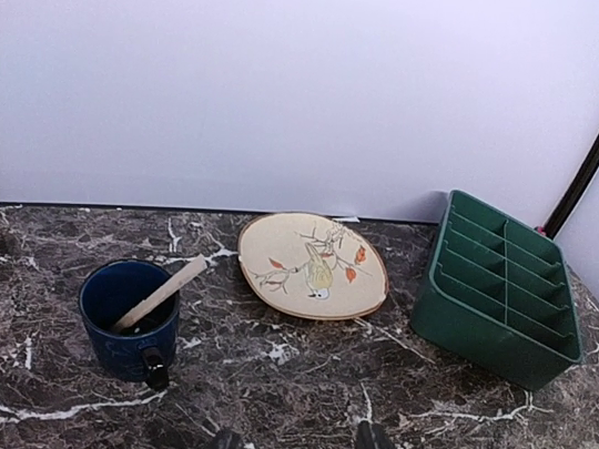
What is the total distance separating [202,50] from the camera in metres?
0.444

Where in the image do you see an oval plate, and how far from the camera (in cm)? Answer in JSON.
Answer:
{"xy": [312, 264], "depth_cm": 49.8}

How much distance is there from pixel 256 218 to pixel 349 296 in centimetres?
16.5

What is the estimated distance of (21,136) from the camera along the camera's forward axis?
0.437m

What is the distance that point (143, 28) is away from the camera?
0.406 m

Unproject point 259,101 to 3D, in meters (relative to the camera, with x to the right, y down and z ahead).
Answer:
(-0.055, -0.170, 0.506)

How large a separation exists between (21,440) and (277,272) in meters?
0.347

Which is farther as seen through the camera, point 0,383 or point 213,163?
point 213,163

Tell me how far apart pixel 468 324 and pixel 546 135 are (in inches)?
19.93

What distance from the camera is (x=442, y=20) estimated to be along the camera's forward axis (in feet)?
1.576

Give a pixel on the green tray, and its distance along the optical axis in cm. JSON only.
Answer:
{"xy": [500, 295], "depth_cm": 47.2}

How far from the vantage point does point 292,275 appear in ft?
1.553

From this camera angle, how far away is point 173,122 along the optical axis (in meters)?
0.494

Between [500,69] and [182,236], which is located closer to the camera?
[182,236]

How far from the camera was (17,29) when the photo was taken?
13.78 inches

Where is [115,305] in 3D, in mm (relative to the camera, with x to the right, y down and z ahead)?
(-176, 77, 331)

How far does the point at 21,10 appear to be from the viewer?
1.107 ft

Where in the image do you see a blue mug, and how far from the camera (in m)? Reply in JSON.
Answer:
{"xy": [118, 350], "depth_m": 0.275}

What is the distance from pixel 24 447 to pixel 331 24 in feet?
1.912

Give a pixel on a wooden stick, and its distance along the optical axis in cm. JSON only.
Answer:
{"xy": [162, 293], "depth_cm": 31.5}

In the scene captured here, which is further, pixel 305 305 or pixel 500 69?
pixel 500 69
